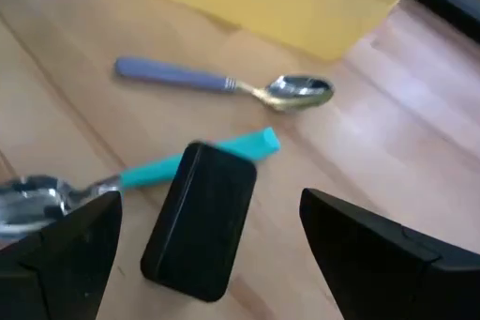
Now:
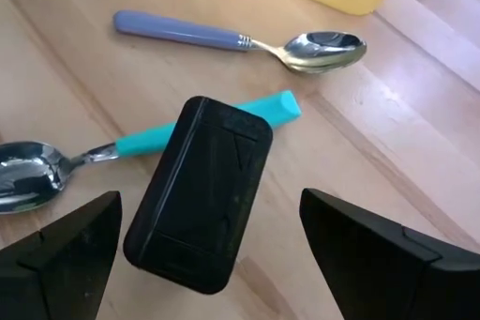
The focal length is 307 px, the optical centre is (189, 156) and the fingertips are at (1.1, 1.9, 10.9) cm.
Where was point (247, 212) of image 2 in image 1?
[238, 235]
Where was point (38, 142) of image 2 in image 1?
[51, 175]
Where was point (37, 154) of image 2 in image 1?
[50, 186]
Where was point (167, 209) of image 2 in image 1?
[175, 234]
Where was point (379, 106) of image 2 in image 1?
[347, 140]
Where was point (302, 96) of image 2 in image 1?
[281, 131]
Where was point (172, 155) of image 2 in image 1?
[178, 190]
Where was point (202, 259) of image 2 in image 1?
[204, 274]
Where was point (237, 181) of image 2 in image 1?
[230, 209]
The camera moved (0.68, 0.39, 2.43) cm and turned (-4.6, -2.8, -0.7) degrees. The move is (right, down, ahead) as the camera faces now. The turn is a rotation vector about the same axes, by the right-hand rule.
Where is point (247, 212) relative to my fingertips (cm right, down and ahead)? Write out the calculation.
Same point in image 1: (238, 235)
Lens distortion: small
Without the rotation = (238, 235) rotated by (4.6, 2.8, 0.7) degrees = (252, 210)
Shift in x = 252 − 247 = 5 px, too small to triangulate
Estimated depth ≈ 9.9 cm
Right of the camera = (x − centre x) × depth / focal length = (247 − 189) × 9.9 / 307 = 1.9 cm
Down from the camera = (y − centre y) × depth / focal length = (212 − 156) × 9.9 / 307 = 1.8 cm
Offset = (right, down, depth) − fingertips = (1.9, 1.8, 9.9) − (1.1, 1.9, 10.9) = (0.8, -0.1, -1.0) cm
Between the fingers? yes
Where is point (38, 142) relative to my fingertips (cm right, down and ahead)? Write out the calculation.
Same point in image 1: (51, 175)
Lens distortion: small
Without the rotation = (51, 175) rotated by (4.6, 2.8, 0.7) degrees = (69, 149)
Shift in x = 69 − 38 = 31 px
Pixels from centre = 69 − 189 = -120 px
Depth = (focal length × move right − pixels from centre × move ahead) / shift = (307 × 0.68 − (-120) × 2.43) / 31 = (208.76 − (-291.6)) / 31 = 500.36 / 31 = 16.1 cm
Right of the camera = (x − centre x) × depth / focal length = (38 − 189) × 16.1 / 307 = -7.9 cm
Down from the camera = (y − centre y) × depth / focal length = (142 − 156) × 16.1 / 307 = -0.7 cm
Offset = (right, down, depth) − fingertips = (-7.9, -0.7, 16.1) − (1.1, 1.9, 10.9) = (-9.0, -2.6, 5.2) cm
Between the fingers? no
